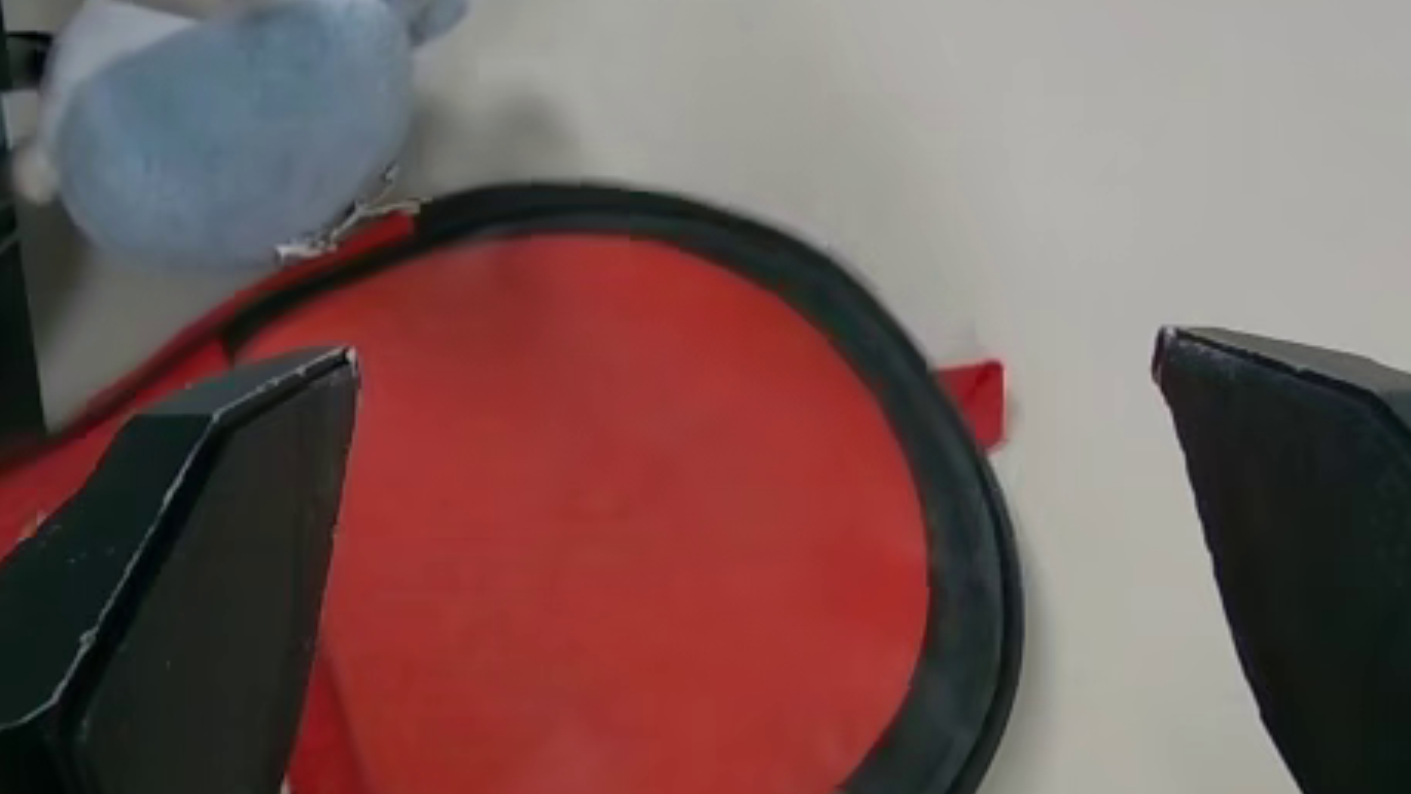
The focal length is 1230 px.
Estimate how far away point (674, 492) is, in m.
0.273
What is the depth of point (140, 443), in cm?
7.5
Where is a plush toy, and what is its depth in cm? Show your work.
Pixel: (230, 140)
Edges: (22, 188), (412, 58)
Size in pixels = sqrt((412 - 22)^2 + (188 - 58)^2) = 411 px
Actual size ≈ 8.7 cm
Depth = focal length * actual size / size in pixels = 1230 * 8.7 / 411 = 26.0 cm
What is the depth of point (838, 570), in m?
0.267
